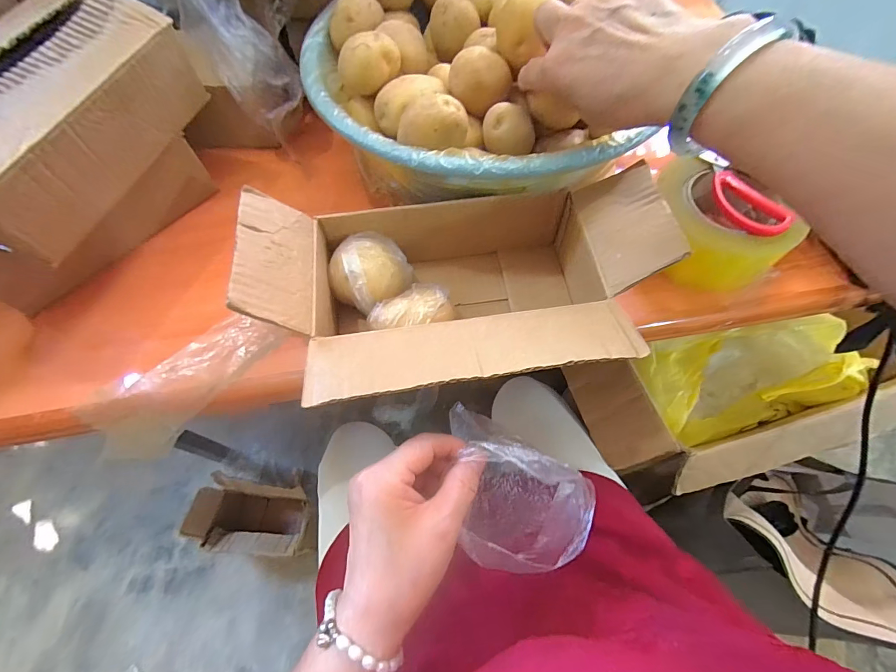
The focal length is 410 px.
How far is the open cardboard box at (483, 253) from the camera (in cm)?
30.6
